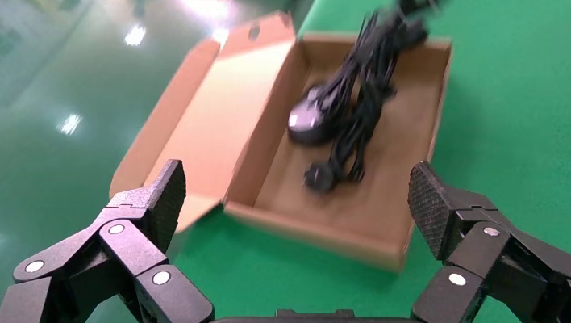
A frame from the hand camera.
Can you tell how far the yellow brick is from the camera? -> yellow brick not found
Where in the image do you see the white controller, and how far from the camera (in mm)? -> white controller not visible
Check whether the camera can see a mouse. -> yes
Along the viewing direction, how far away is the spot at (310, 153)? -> 419mm
